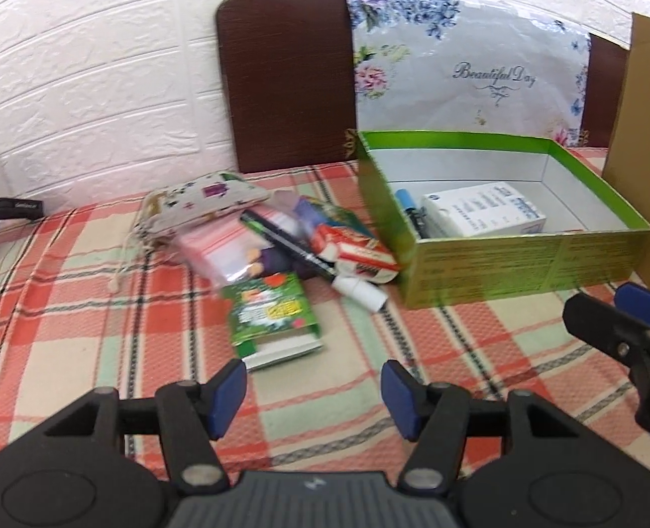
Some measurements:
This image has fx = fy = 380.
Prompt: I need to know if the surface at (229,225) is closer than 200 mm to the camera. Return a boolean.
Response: false

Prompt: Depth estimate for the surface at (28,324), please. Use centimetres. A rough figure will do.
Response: 27 cm

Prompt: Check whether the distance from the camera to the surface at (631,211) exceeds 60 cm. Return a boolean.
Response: false

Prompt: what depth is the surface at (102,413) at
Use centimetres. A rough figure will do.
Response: 7 cm

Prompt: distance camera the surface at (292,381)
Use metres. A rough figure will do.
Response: 0.24 m

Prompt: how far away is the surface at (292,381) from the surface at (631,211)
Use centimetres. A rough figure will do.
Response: 38 cm

